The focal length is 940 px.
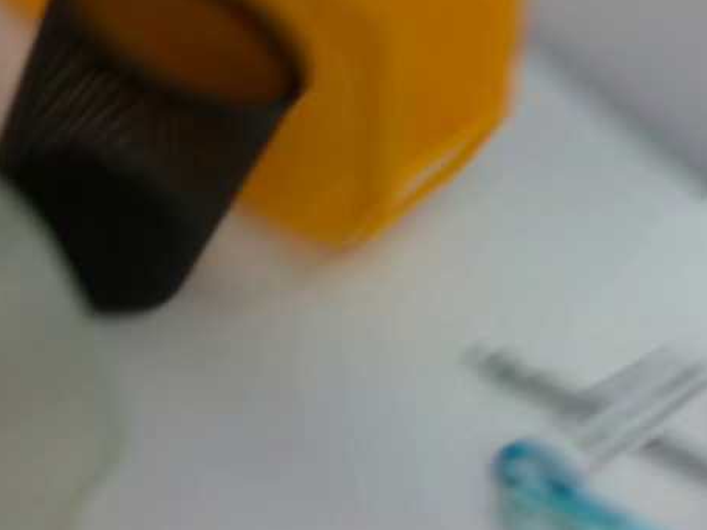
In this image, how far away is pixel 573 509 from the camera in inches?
14.74

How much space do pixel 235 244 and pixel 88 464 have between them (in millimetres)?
133

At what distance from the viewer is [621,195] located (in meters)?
0.63

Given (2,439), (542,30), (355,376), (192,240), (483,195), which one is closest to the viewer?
(2,439)

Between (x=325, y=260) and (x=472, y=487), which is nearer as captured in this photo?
(x=472, y=487)

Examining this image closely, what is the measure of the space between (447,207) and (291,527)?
0.24 m

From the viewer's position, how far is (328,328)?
38.7 centimetres

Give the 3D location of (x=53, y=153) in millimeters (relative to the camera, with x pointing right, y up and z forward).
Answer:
(-95, 35, 299)

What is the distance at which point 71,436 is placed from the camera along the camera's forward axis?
0.939 feet

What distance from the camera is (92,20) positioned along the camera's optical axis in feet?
0.88

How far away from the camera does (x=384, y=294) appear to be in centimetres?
42.2

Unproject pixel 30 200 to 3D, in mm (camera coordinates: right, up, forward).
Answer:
(-106, 21, 309)

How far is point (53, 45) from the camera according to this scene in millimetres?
279

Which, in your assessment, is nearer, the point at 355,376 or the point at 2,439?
the point at 2,439

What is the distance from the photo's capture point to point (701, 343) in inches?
21.34

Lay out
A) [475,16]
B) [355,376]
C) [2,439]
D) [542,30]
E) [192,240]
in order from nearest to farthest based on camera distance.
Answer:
1. [2,439]
2. [192,240]
3. [355,376]
4. [475,16]
5. [542,30]

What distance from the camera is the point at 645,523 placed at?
0.40 m

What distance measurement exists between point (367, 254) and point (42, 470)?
20.1cm

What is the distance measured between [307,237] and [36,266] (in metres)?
0.16

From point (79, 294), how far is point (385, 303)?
145mm

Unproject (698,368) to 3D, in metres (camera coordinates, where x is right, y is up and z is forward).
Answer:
(0.187, -0.057, 0.519)

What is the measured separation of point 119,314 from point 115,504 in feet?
0.25

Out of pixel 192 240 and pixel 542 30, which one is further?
pixel 542 30
